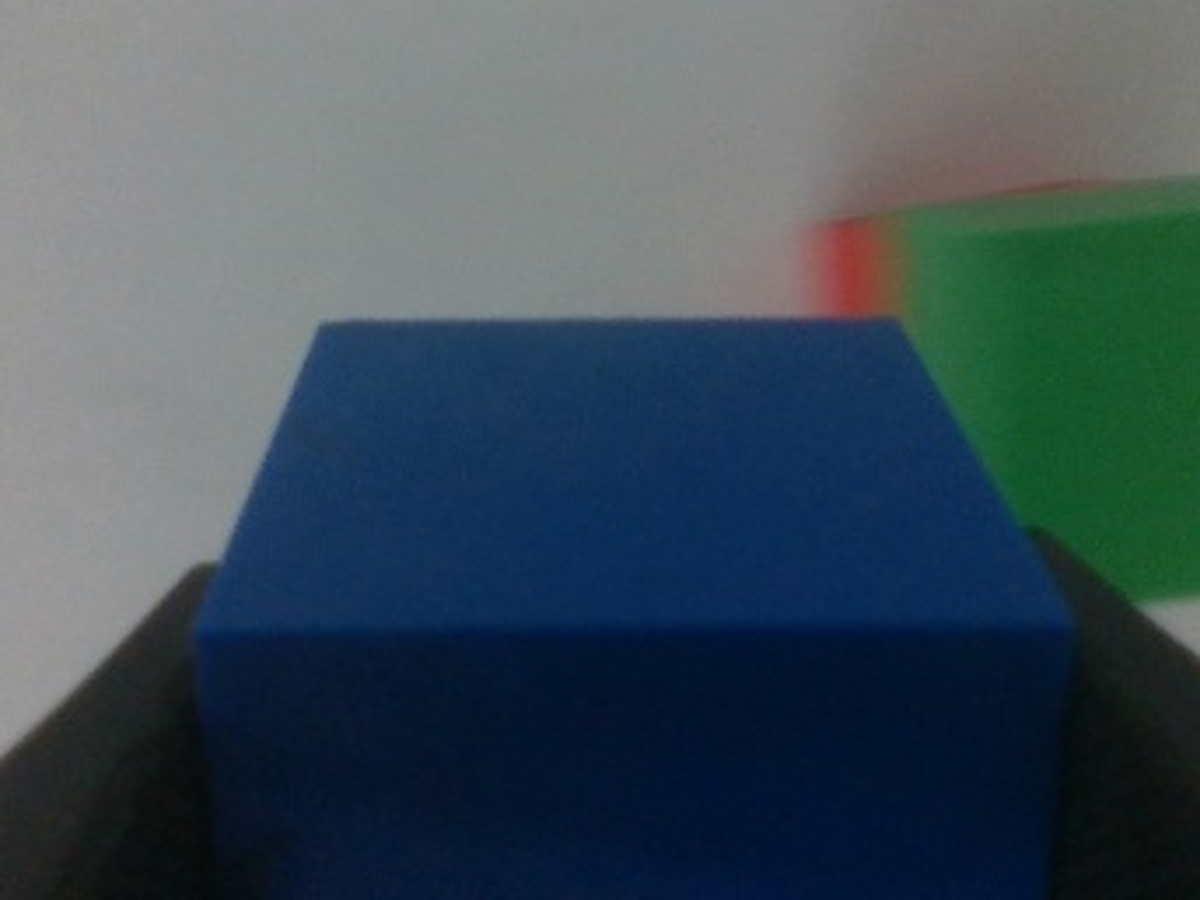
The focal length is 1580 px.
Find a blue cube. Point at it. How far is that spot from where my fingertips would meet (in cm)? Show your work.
Where the fingertips would meet: pixel (639, 683), depth ≈ 11.9 cm
Blue cube: pixel (631, 639), depth ≈ 10.4 cm
Ahead = object depth - fingertip depth = 10.4 - 11.9 = -1.5 cm
Right of the fingertips ≈ -0.1 cm
Down from the fingertips ≈ -0.7 cm
Distance = √(ahead² + right² + down²) = √((-1.5)² + (-0.1)² + (-0.7)²) = 1.7 cm
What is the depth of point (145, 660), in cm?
10.0
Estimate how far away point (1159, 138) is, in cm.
30.3
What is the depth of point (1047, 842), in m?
0.103
